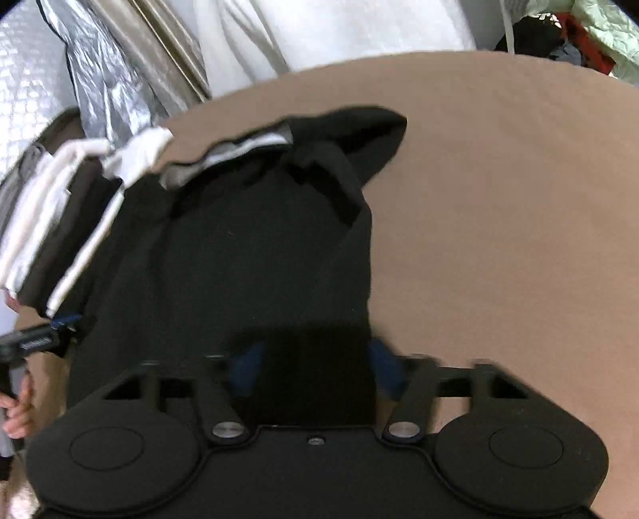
> Which sits closer to the camera, point 557,323 or point 144,115, in this frame?
point 557,323
> What's the depth of the silver curtain seen at 112,80 in this frame? Round it.
88 cm
> Tell me how far it is between point 151,119 and the silver curtain seen at 112,80. Round it.
29 cm
> i need the depth for point 452,321
Round it.
18 cm
